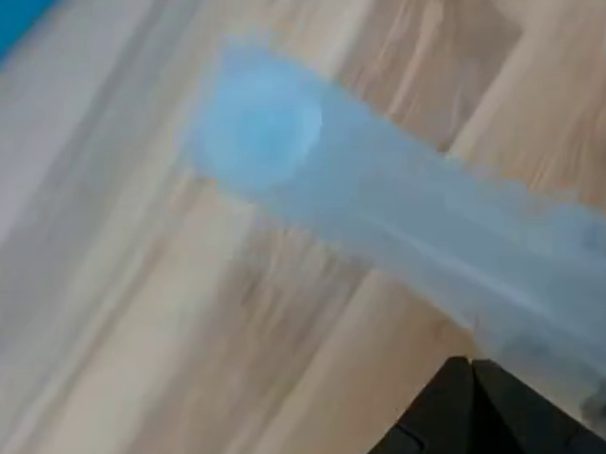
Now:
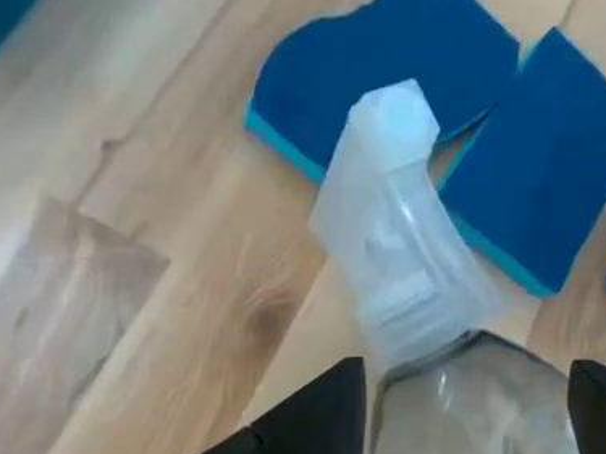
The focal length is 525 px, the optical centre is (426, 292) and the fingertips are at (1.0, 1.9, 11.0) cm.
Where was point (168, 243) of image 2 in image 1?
[524, 3]
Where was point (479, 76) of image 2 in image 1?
out of view
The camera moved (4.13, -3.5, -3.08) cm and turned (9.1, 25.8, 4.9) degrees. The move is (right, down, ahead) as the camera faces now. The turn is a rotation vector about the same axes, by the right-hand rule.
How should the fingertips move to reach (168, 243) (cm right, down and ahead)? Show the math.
In image 1: (524, 3)
Lens distortion: small
Without the rotation = (524, 3) rotated by (-9.1, -25.8, -4.9) degrees = (263, 101)
Disparity in y = 101 - 243 = -142 px
Pixels from centre = 101 - 292 = -191 px
Depth = (focal length * move down - pixels from centre * move ahead) / disparity = (525 * (-3.5) - (-191) * (-3.08)) / (-142) = (-1837.5 - 588.28) / (-142) = -2425.78 / (-142) = 17.1 cm
Right of the camera = (x - centre x) * depth / focal length = (168 - 426) * 17.1 / 525 = -8.4 cm
Down from the camera = (y - centre y) * depth / focal length = (243 - 292) * 17.1 / 525 = -1.6 cm
Offset = (right, down, depth) - fingertips = (-8.4, -1.6, 17.1) - (1.0, 1.9, 11.0) = (-9.4, -3.5, 6.1) cm
Is that point where the fingertips would close? no
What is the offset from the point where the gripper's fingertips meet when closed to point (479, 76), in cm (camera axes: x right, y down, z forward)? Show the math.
In image 1: out of view, so can't triangulate
Estimated depth ~ 22.0 cm
Right of the camera = (x - centre x) * depth / focal length = (479 - 426) * 22.0 / 525 = 2.2 cm
Down from the camera = (y - centre y) * depth / focal length = (76 - 292) * 22.0 / 525 = -9.1 cm
Offset = (right, down, depth) - fingertips = (2.2, -9.1, 22.0) - (1.0, 1.9, 11.0) = (1.2, -11.0, 11.0) cm
Is that point where the fingertips would close? no
